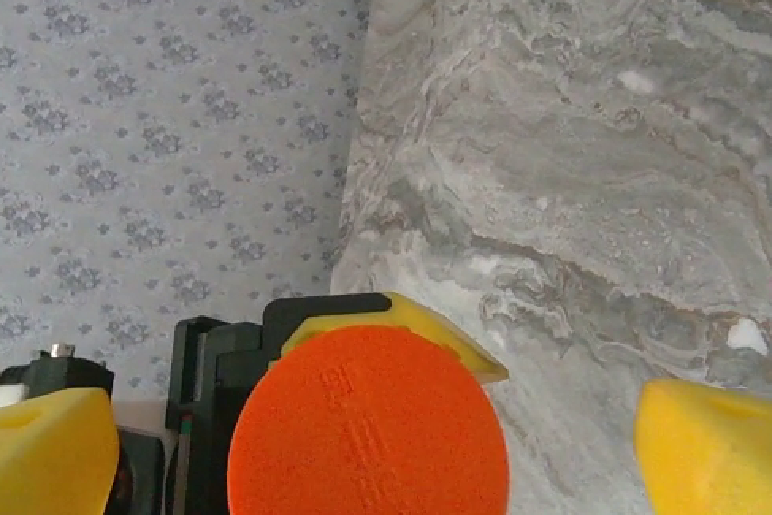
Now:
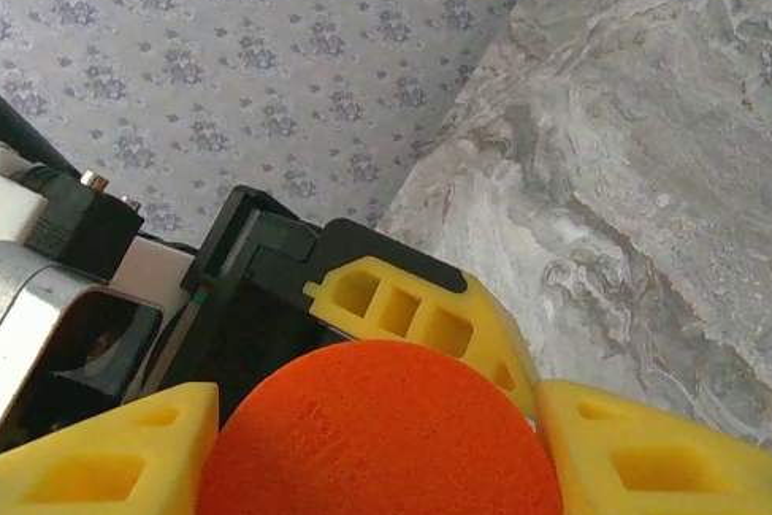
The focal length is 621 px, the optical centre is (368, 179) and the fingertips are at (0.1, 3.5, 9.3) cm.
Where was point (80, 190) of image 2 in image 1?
[54, 363]
